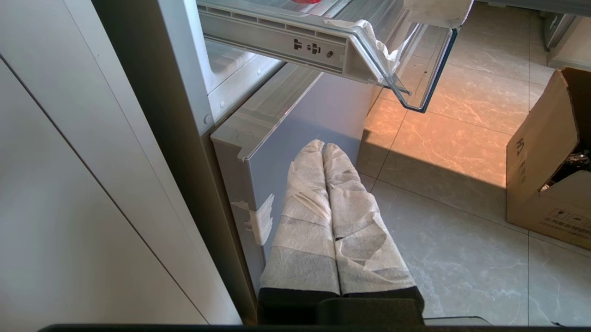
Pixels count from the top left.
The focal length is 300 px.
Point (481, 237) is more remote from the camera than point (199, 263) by 653 millimeters.
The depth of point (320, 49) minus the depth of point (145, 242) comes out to -68 millimeters.
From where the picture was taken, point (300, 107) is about 402 millimeters away.
